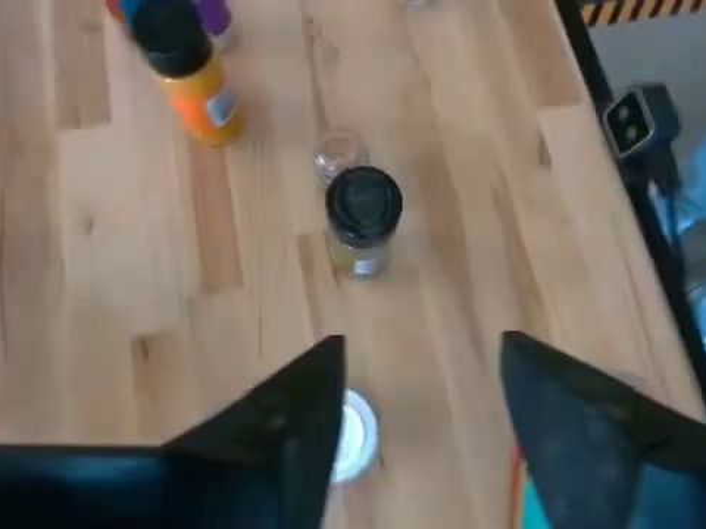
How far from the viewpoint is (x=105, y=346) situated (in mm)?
355

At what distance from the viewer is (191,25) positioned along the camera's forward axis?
295mm

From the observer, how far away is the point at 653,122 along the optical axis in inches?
13.73

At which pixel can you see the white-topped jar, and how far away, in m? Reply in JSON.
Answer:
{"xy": [359, 426], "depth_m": 0.333}

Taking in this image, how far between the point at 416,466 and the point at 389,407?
1.78 inches

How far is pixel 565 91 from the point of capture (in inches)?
16.25

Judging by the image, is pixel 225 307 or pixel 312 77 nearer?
pixel 225 307

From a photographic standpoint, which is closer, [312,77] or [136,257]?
[136,257]

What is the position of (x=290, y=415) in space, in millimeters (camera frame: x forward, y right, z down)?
(67, -9, 21)

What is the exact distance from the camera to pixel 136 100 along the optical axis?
0.407 meters

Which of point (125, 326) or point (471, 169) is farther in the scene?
point (471, 169)

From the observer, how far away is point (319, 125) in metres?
0.402

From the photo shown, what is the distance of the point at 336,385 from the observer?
0.088m

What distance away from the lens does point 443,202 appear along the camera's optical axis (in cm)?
38.6

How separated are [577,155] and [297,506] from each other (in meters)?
0.406

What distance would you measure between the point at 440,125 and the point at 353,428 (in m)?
0.255

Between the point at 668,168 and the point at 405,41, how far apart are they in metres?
0.245

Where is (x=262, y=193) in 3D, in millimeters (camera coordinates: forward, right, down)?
(387, -72, -57)
